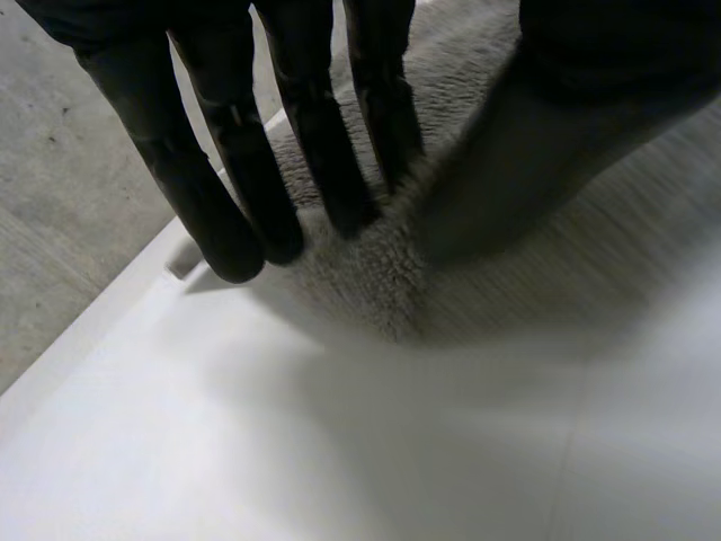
As seen in the photo, which lies farther from the camera: the surface at [113, 256] or the surface at [118, 299]? Of the surface at [113, 256] and the surface at [118, 299], the more distant from the viewpoint is the surface at [113, 256].
Report the point-to-point distance between the surface at [95, 219] and the surface at [58, 126]. The Euclidean distance from the surface at [95, 219] to the surface at [58, 126] measures 10.8 centimeters.
What's the z-distance of the surface at [58, 126] from the camera? The camera is separated from the surface at [58, 126] by 49.5 centimeters.
Give the 3D distance separating the surface at [94, 88] and the surface at [118, 299]. distance from the surface at [94, 88] to the surface at [118, 299] is roughly 26.5 centimeters
Estimate the camera's range to the surface at [118, 289]. The distance between the lens and the surface at [118, 289] is 48.6 centimeters.
